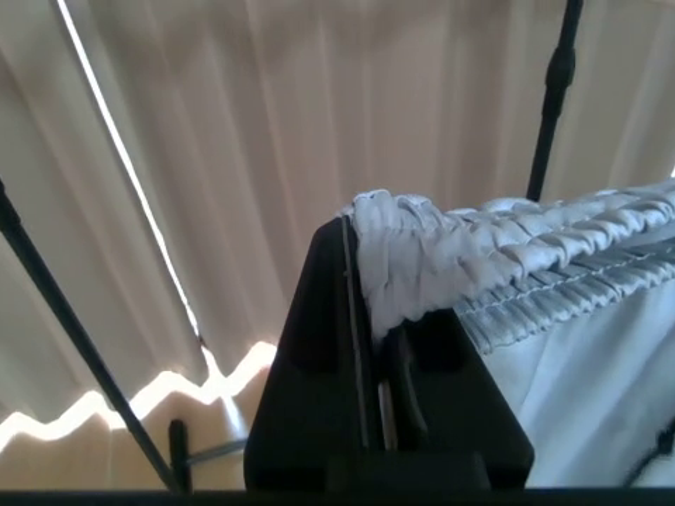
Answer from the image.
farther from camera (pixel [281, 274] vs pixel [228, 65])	pixel [281, 274]
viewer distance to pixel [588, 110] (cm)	109.7
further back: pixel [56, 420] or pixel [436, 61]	pixel [56, 420]
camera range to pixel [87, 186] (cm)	85.2
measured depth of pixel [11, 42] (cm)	69.1
